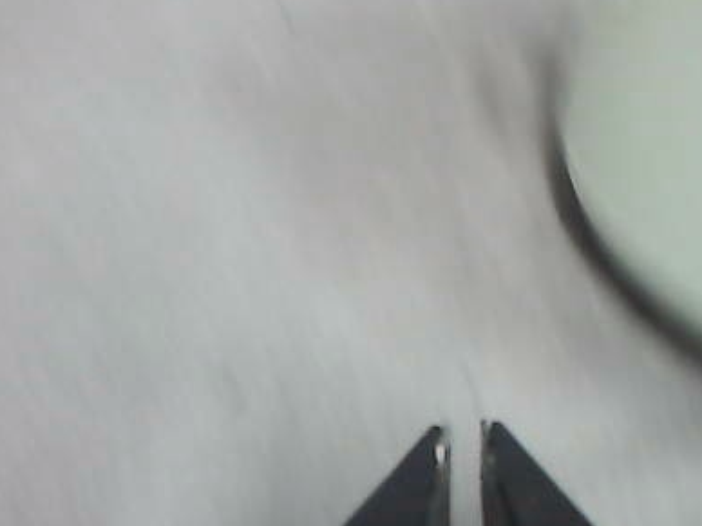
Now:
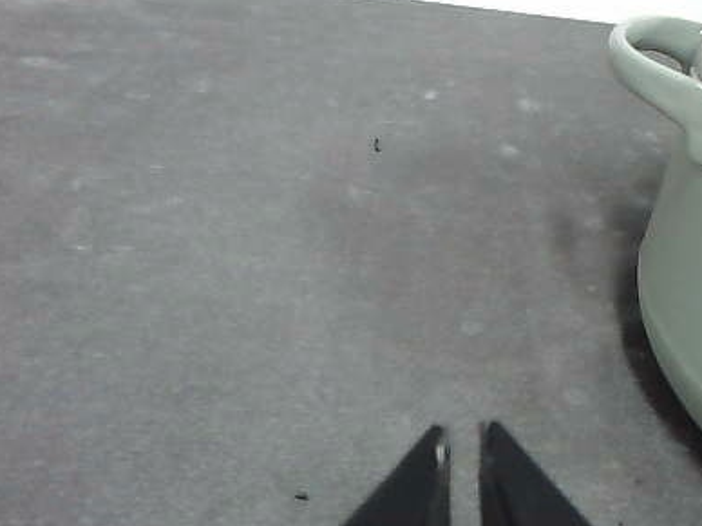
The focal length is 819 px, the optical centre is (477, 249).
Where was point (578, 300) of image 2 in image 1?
[511, 157]
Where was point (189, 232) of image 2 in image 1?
[93, 129]
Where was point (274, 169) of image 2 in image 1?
[177, 48]
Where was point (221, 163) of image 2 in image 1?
[118, 48]
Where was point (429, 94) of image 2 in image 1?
out of view
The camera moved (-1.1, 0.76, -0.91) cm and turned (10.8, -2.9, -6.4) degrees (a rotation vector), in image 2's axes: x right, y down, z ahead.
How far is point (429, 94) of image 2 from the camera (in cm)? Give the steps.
In image 1: out of view, so can't triangulate
Estimated depth ≈ 54.4 cm
